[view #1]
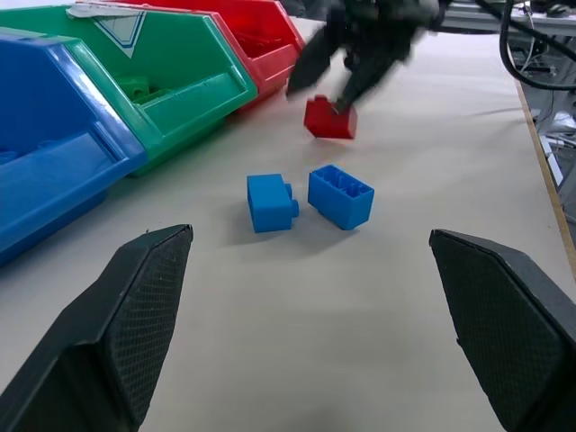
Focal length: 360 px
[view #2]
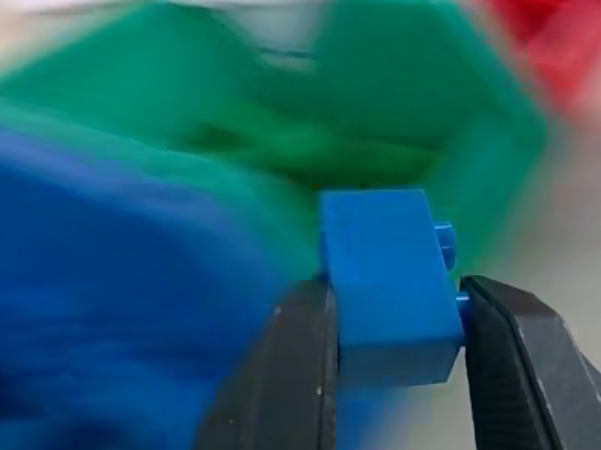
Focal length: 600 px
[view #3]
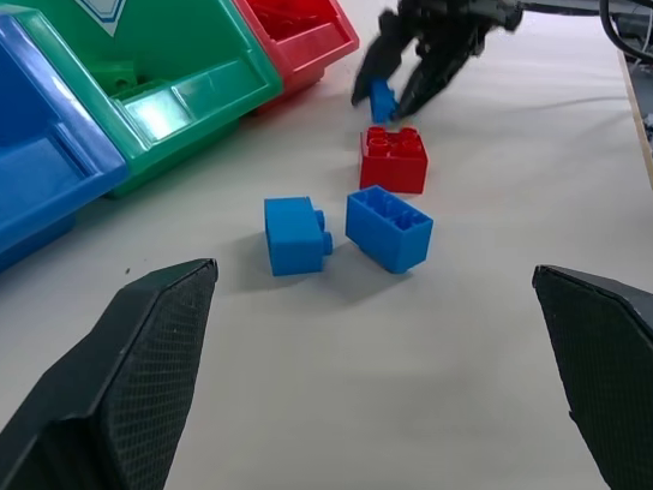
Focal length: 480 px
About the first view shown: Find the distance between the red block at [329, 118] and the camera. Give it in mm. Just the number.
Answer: 259
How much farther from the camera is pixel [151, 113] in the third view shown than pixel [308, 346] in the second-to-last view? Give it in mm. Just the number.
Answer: 136
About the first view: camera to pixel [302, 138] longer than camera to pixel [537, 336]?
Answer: Yes.
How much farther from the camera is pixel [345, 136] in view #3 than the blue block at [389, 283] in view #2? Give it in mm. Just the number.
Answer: 199
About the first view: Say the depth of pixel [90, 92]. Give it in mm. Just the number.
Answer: 171
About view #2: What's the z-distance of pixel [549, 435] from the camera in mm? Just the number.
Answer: 58
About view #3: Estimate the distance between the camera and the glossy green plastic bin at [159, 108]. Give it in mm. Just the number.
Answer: 211
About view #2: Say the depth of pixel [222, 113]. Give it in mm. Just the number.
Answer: 274
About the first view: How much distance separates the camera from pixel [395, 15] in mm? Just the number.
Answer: 227
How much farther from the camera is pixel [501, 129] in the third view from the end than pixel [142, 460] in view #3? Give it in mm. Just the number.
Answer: 235
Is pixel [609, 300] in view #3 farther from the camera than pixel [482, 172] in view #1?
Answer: No.
